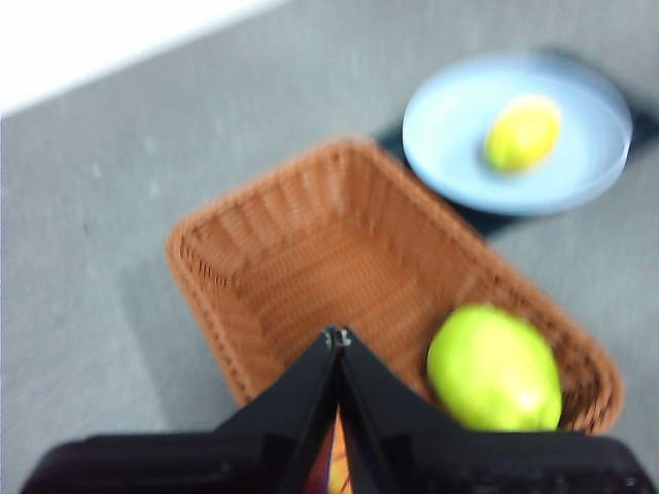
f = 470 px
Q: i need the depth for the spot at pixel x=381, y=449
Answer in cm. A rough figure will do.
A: 7 centimeters.
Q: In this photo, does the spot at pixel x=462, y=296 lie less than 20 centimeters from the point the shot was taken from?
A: No.
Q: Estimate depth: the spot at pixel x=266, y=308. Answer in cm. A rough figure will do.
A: 38 centimeters.
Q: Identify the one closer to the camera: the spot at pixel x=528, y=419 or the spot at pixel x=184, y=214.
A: The spot at pixel x=528, y=419.
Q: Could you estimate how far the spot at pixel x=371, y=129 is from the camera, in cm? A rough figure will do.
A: 52 centimeters.
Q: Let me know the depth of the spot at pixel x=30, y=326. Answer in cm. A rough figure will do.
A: 41 centimeters.
